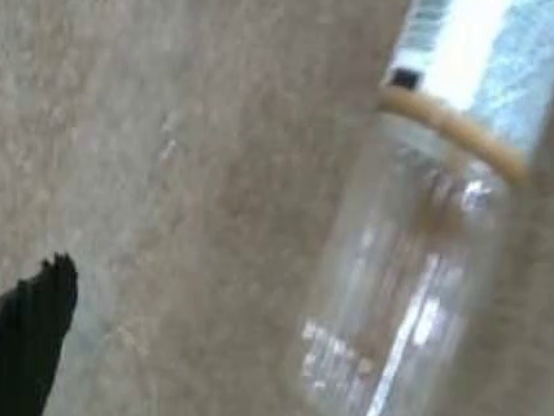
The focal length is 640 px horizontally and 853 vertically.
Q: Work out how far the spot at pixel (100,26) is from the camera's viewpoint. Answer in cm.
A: 28.0 centimetres from the camera.
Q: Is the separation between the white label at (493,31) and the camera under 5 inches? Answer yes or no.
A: No.
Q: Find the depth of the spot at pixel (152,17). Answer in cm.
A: Somewhere near 27.3 centimetres.
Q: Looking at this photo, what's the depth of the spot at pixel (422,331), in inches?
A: Roughly 8.9 inches.
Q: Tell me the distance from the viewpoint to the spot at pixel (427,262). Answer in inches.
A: The depth is 8.9 inches.
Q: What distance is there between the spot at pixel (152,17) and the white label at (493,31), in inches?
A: Just about 5.7 inches.
